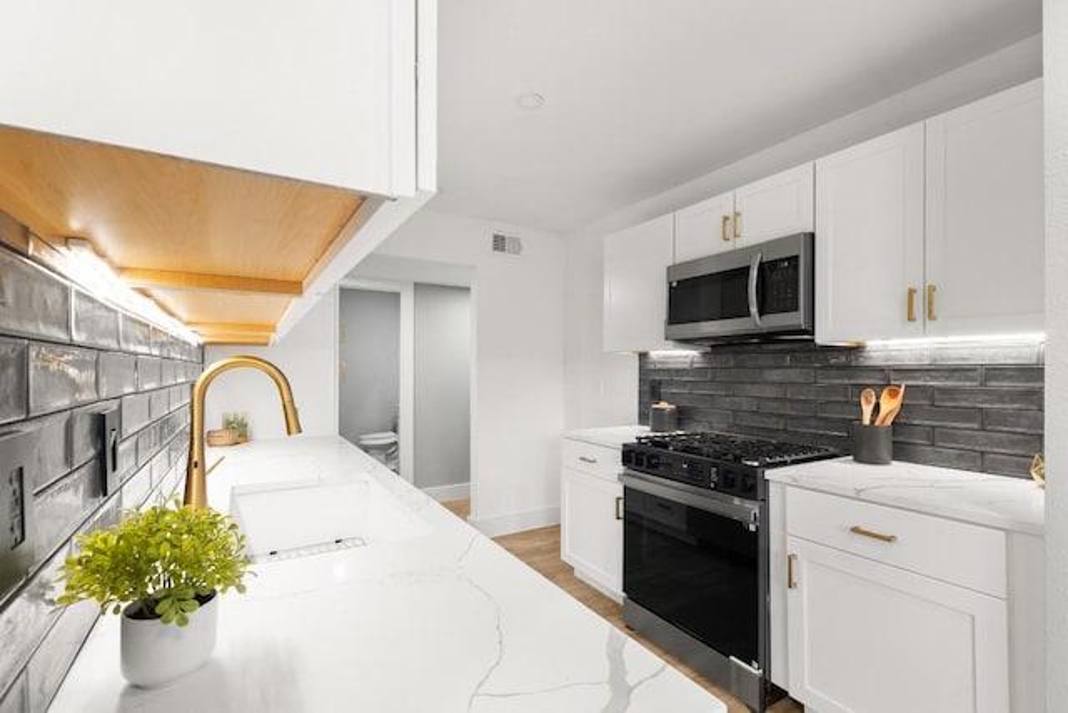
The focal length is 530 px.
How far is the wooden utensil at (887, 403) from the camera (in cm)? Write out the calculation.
Endpoints: (894, 385), (885, 426)
Actual span ~ 16.5 cm
Span in pixels = sqrt((894 - 885)**2 + (426 - 385)**2) = 42 px
Depth = focal length * actual span / span in pixels = 530 * 16.5 / 42 = 208.2 cm
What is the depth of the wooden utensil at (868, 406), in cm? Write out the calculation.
Endpoints: (868, 387), (868, 425)
Actual span ~ 15.2 cm
Span in pixels = 425 - 387 = 38 px
Depth = focal length * actual span / span in pixels = 530 * 15.2 / 38 = 212.0 cm
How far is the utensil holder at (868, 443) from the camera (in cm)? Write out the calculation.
Endpoints: (850, 443), (892, 443)
Actual span ~ 16.4 cm
Span in pixels = 892 - 850 = 42 px
Depth = focal length * actual span / span in pixels = 530 * 16.4 / 42 = 207.0 cm
